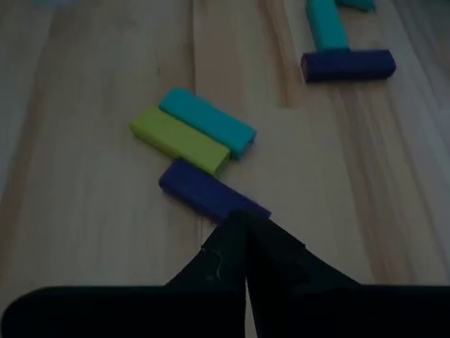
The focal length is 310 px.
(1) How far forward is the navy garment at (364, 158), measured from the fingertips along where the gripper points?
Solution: I don't see any navy garment in this image.
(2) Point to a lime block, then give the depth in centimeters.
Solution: (180, 141), 22.3 cm
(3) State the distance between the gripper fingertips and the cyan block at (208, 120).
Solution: 13.5 cm
